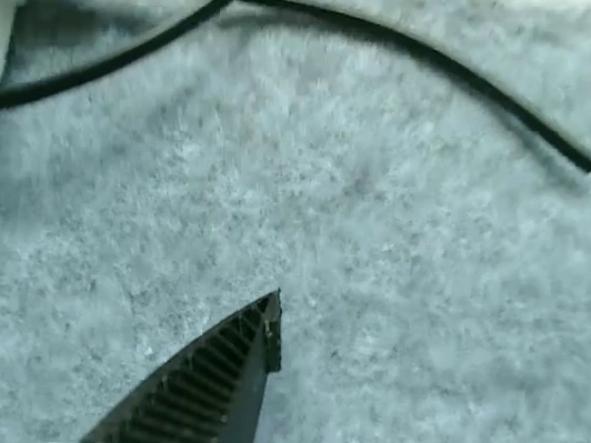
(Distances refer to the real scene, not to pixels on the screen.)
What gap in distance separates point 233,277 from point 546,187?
0.271 feet

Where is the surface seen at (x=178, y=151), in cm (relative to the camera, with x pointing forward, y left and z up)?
(13.9, 3.2, 1.9)

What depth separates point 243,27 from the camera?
5.41 inches

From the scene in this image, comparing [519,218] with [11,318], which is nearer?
[519,218]

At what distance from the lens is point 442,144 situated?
0.128 m

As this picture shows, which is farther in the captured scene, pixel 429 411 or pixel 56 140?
pixel 56 140

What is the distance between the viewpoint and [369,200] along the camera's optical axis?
0.424 ft

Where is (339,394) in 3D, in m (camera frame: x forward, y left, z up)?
(0.127, -0.011, -0.045)

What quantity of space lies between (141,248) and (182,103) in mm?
41

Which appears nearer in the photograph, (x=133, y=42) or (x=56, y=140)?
(x=133, y=42)

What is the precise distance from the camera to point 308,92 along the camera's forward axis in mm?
134

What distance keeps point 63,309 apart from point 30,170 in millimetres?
41

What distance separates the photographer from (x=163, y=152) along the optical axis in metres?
0.139

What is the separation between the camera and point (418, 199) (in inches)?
5.02

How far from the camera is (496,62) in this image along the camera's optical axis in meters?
0.127

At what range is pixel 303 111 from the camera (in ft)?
0.438

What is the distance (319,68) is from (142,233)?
0.065 meters

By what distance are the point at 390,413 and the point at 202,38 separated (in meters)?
0.111

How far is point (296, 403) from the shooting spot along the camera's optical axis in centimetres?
12.9

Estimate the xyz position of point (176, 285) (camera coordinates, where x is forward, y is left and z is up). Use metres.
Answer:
(0.137, 0.032, -0.018)

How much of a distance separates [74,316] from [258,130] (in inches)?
2.86
